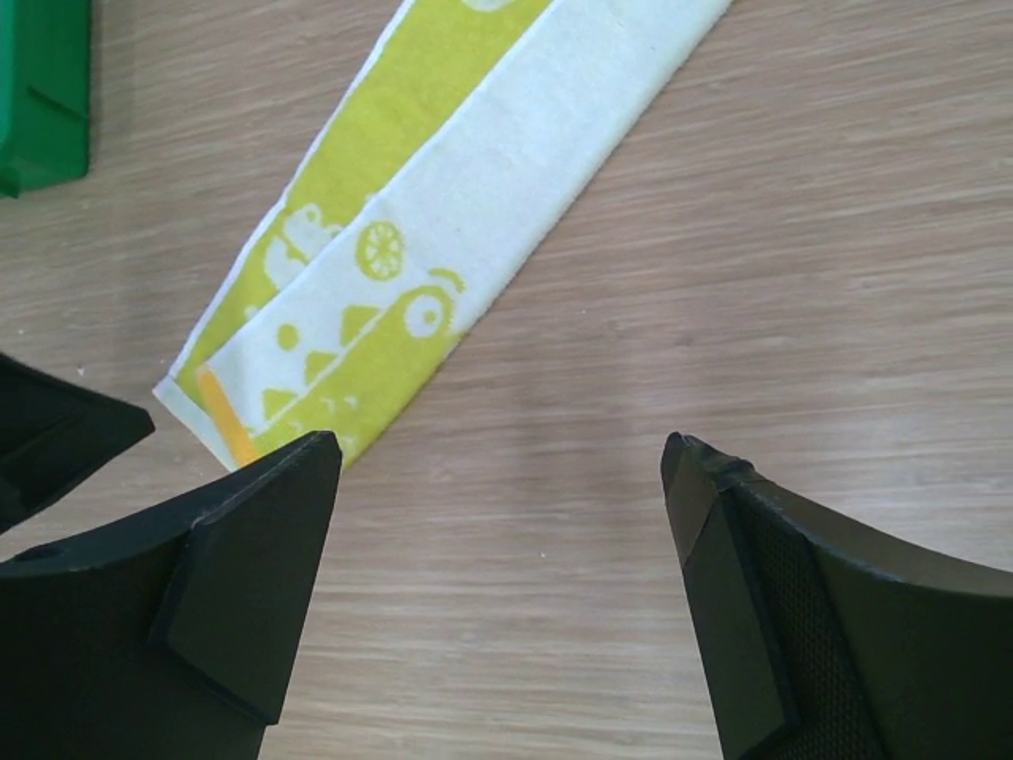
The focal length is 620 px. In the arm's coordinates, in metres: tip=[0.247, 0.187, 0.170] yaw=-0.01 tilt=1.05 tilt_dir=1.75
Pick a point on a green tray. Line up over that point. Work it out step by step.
Green tray: at (43, 32)
Where the gripper would land: (607, 462)
Error right in the image ≈ -0.333 m
Error up in the image ≈ 0.262 m
Image right, in the arm's axes = (cos(yaw), sin(yaw)) = (cos(-0.01), sin(-0.01)) = (1.000, -0.010)
Image up, in the arm's axes = (-sin(yaw), cos(yaw)) = (0.010, 1.000)
Move = error right × image right + error up × image up = -0.333 × (1.000, -0.010) + 0.262 × (0.010, 1.000) = (-0.330, 0.265) m
Goal = tip + move = (0.247, 0.187) + (-0.330, 0.265) = (-0.083, 0.452) m
Distance to move = √((-0.330)² + 0.265²) = 0.423 m
Already lined up (within 0.02 m)? 0.423 ≥ 0.02, so no
